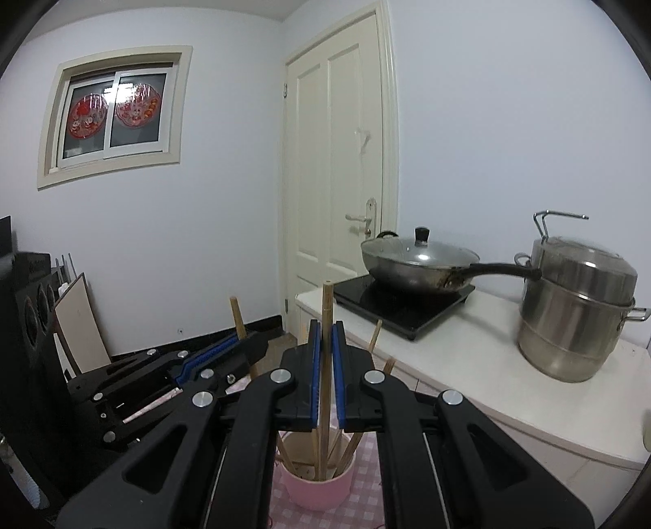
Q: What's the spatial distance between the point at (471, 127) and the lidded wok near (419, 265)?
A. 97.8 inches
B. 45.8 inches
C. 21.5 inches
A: C
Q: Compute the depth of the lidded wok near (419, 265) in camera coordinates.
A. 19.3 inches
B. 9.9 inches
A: A
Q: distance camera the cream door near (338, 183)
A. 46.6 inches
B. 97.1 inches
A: A
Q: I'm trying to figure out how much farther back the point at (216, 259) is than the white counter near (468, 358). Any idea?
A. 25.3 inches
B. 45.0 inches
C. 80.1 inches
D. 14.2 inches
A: B
